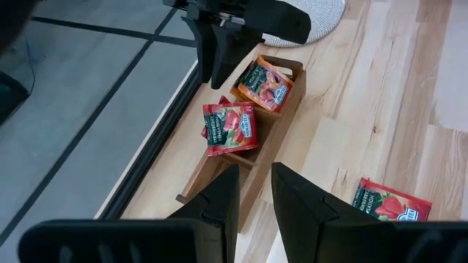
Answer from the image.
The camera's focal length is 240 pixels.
### Answer false or true: the red tea sachet at pixel [229, 117] is to the right of the red strawberry sachet at pixel [389, 204].
False.

### Suppose a pointer is wrongly resting on the red strawberry sachet at pixel [389, 204] instead of the red tea sachet at pixel [229, 117]. To fix it, should it slide right or left in the picture?
Left.

